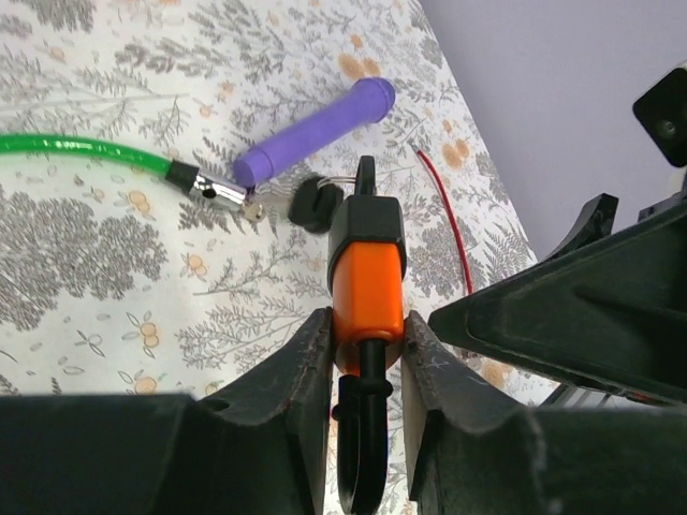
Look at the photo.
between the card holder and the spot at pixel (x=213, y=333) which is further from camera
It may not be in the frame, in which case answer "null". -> null
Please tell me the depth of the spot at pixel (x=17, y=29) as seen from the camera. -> Approximately 0.330 metres.
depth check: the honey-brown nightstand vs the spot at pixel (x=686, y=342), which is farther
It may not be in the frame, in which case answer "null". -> null
